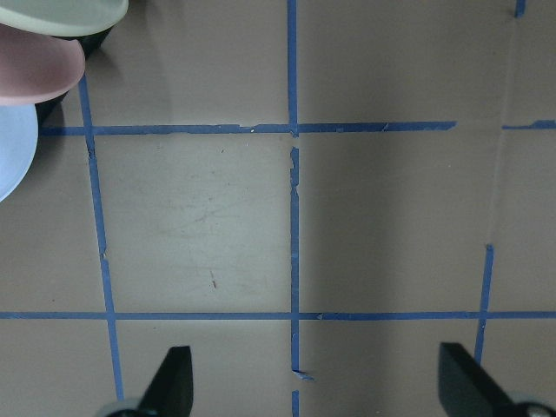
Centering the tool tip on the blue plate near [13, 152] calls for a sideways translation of 312 millimeters to the left.
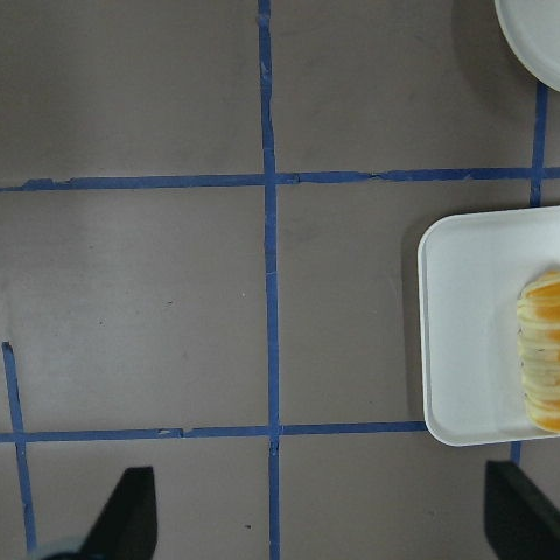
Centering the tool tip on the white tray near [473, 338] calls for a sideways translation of 171 millimeters to the right.
